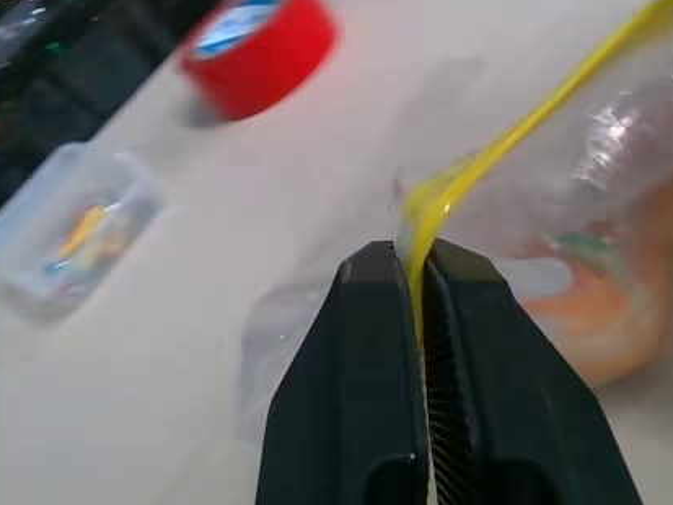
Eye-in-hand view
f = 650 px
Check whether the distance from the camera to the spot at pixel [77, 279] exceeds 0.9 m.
nope
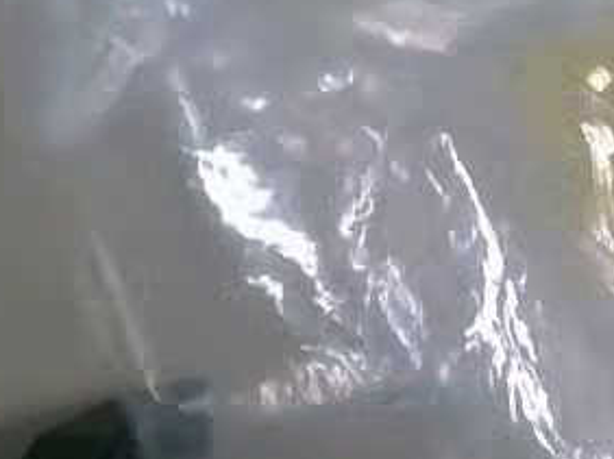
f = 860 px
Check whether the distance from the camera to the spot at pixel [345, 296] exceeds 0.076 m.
yep
